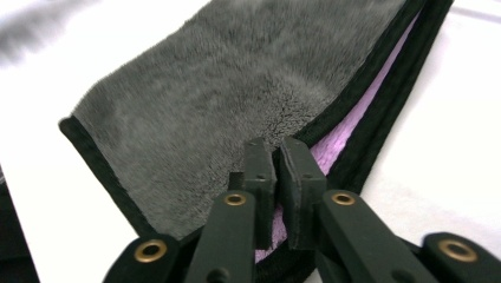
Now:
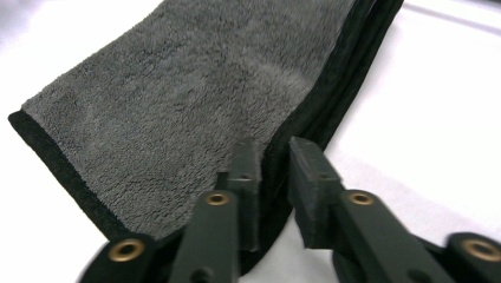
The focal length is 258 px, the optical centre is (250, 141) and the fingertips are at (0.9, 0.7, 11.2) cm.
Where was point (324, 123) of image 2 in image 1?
[373, 133]
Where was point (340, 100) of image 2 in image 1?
[388, 110]
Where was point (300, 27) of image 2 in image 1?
[332, 40]
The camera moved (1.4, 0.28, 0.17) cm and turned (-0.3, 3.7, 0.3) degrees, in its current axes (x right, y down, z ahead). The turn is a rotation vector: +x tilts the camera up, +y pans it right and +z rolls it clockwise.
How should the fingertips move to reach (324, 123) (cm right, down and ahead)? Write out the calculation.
Same point in image 1: (373, 133)
Lens distortion: small
Without the rotation = (373, 133) rotated by (0.3, -3.7, -0.3) degrees = (353, 131)
Shift in x = 353 - 324 = 29 px
Pixels from centre = 353 - 250 = 103 px
Depth = (focal length * move right - pixels from centre * move ahead) / shift = (258 * 1.4 - 103 * 0.17) / 29 = (361.2 - 17.51) / 29 = 343.69 / 29 = 11.9 cm
Right of the camera = (x - centre x) * depth / focal length = (324 - 250) * 11.9 / 258 = 3.4 cm
Down from the camera = (y - centre y) * depth / focal length = (123 - 141) * 11.9 / 258 = -0.8 cm
Offset = (right, down, depth) - fingertips = (3.4, -0.8, 11.9) - (0.9, 0.7, 11.2) = (2.5, -1.5, 0.7) cm
Between the fingers? maybe
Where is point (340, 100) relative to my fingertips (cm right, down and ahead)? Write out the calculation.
Same point in image 1: (388, 110)
Lens distortion: small
Without the rotation = (388, 110) rotated by (0.3, -3.7, -0.3) degrees = (367, 109)
Shift in x = 367 - 340 = 27 px
Pixels from centre = 367 - 250 = 117 px
Depth = (focal length * move right - pixels from centre * move ahead) / shift = (258 * 1.4 - 117 * 0.17) / 27 = (361.2 - 19.89) / 27 = 341.31 / 27 = 12.6 cm
Right of the camera = (x - centre x) * depth / focal length = (340 - 250) * 12.6 / 258 = 4.4 cm
Down from the camera = (y - centre y) * depth / focal length = (100 - 141) * 12.6 / 258 = -2.0 cm
Offset = (right, down, depth) - fingertips = (4.4, -2.0, 12.6) - (0.9, 0.7, 11.2) = (3.5, -2.7, 1.4) cm
Between the fingers? no
